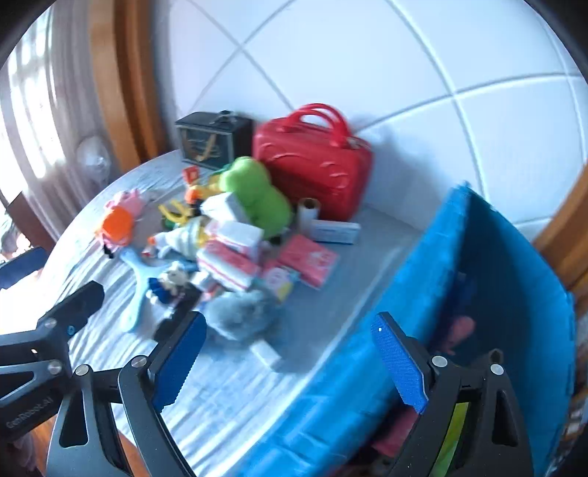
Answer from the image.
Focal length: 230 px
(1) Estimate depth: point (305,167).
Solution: 0.51m.
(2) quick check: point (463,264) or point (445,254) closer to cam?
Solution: Point (445,254).
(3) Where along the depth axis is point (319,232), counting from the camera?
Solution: 0.56m.
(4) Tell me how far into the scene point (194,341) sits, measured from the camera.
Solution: 0.09m.
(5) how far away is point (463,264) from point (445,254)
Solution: 0.29m.
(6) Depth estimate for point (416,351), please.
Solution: 0.07m.
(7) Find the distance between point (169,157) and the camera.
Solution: 0.82m.
